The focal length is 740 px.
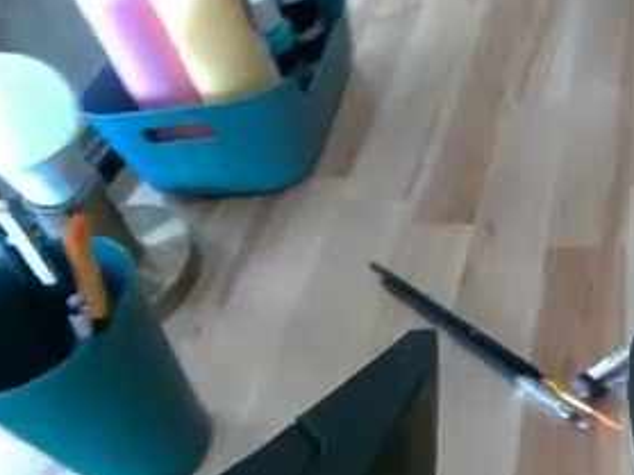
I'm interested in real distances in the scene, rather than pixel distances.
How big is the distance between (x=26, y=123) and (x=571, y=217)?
27.9cm

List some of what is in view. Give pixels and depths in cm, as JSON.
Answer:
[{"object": "blue bin", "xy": [244, 148], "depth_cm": 46.8}]

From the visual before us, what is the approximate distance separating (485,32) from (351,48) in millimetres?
106

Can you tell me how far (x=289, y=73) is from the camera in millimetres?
491

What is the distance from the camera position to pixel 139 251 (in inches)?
18.00

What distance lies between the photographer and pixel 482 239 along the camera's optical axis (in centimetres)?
40.7

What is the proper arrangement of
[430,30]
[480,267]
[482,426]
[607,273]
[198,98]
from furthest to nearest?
[430,30] → [198,98] → [480,267] → [607,273] → [482,426]

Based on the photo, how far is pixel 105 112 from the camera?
0.497 meters

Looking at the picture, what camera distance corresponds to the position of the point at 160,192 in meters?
0.526

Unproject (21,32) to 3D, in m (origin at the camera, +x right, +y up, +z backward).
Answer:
(-1.190, 0.845, -3.355)

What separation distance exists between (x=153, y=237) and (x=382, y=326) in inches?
6.26

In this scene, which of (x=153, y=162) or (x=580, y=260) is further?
(x=153, y=162)

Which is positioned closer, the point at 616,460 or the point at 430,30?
the point at 616,460

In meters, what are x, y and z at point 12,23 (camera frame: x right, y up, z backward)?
(-1.259, 0.905, -3.450)

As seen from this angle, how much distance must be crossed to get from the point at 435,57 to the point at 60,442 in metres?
0.385

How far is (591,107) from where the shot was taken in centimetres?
46.0

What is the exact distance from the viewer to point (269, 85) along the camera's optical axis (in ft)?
1.515

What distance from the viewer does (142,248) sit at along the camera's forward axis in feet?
1.506
